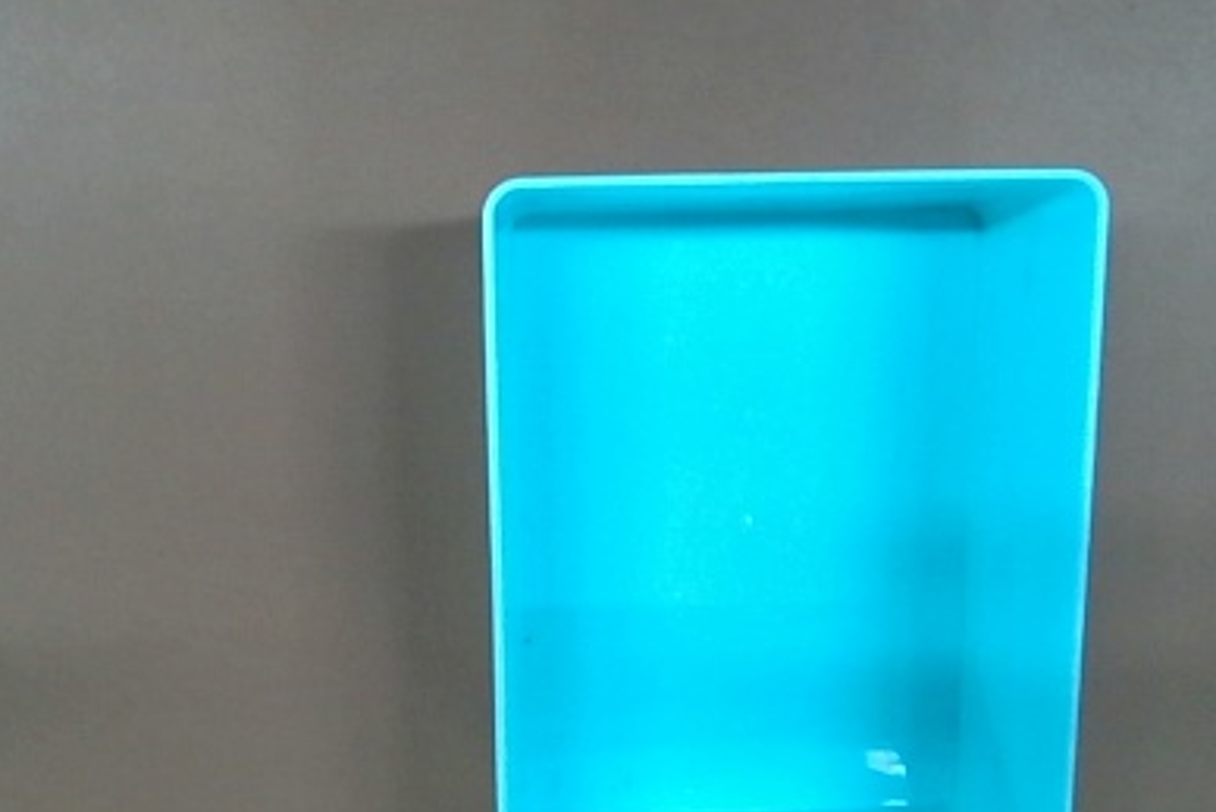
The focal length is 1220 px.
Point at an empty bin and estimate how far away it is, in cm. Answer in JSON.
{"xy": [769, 503], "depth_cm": 56.3}
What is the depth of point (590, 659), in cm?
57.5
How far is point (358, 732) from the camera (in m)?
0.579
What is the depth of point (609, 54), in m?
0.532
